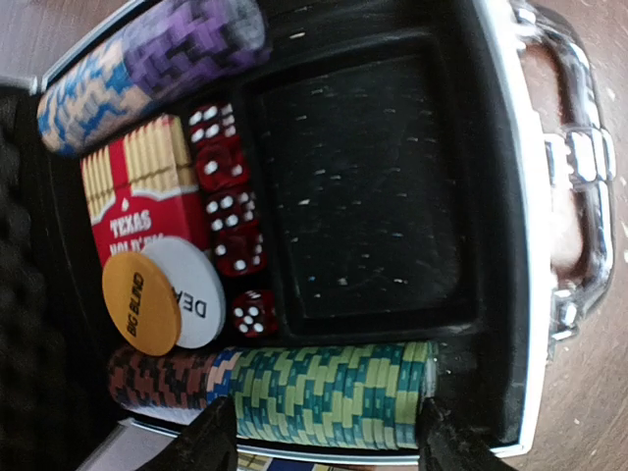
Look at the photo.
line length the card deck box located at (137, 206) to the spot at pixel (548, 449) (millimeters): 227
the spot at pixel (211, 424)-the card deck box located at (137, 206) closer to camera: spot at pixel (211, 424)
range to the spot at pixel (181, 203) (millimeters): 116
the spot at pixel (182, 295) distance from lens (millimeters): 120
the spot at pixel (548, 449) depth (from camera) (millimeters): 120
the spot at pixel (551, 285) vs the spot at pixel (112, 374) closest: spot at pixel (551, 285)
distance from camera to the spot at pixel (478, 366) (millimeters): 111
